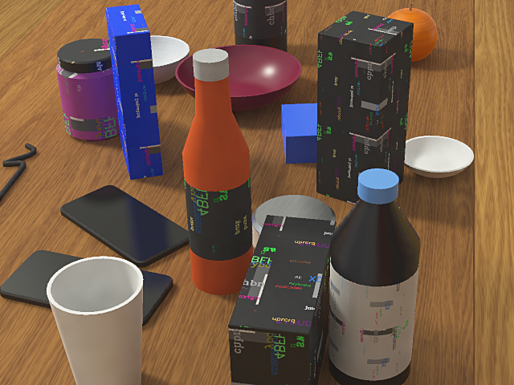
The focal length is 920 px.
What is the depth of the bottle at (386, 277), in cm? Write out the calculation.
Physical size ~ 6.7 cm
Opposite edges: (330, 276), (417, 278)
Size in pixels = sqrt((417 - 330)**2 + (278 - 276)**2) = 87 px
Depth = focal length * physical size / size in pixels = 920 * 6.7 / 87 = 70.9 cm
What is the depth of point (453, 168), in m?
1.054
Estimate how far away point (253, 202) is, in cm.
101.0
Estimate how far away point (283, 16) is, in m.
1.305
